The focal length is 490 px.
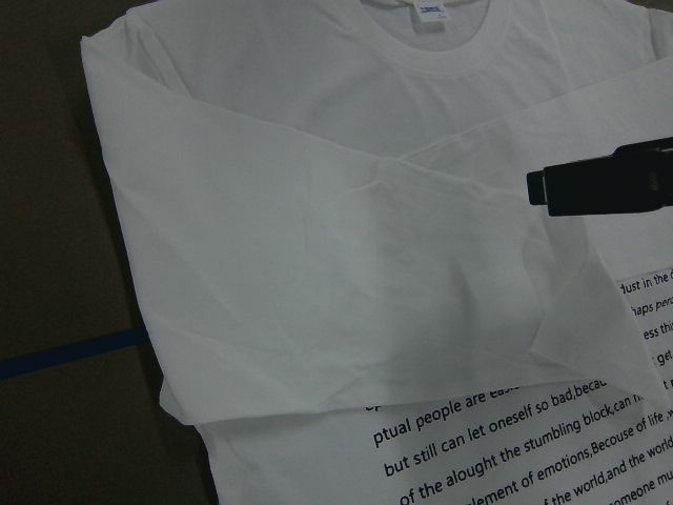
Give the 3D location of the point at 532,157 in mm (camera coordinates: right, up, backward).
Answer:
(169, 85, -423)

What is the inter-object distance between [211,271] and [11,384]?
0.417 ft

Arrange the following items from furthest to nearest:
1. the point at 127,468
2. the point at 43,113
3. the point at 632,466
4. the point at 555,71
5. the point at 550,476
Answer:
the point at 555,71 → the point at 632,466 → the point at 550,476 → the point at 43,113 → the point at 127,468

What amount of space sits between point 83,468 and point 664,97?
585mm

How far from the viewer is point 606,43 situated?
1.586ft

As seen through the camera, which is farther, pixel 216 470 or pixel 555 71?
pixel 555 71

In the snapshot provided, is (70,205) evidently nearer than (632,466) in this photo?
Yes

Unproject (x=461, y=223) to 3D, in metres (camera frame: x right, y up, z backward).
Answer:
(0.098, 0.025, -0.385)

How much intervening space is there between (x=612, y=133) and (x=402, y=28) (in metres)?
0.22

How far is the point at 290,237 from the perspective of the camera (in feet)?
1.12

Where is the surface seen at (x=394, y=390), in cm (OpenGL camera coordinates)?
(4.0, -9.4, -33.9)

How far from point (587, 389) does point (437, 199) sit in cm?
19.5

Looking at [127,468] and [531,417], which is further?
[531,417]

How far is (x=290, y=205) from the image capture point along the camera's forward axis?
0.35 m

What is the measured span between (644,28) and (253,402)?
1.751ft

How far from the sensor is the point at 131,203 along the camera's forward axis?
312 mm

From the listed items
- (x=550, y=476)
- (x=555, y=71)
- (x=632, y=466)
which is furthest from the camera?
(x=555, y=71)

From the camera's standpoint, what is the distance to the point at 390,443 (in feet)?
1.09

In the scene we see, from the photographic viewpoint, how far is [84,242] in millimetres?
300

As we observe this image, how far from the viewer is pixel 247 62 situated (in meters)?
0.36

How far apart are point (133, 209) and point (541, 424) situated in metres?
0.33

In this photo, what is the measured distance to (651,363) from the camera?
412 millimetres

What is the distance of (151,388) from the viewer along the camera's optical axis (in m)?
0.29
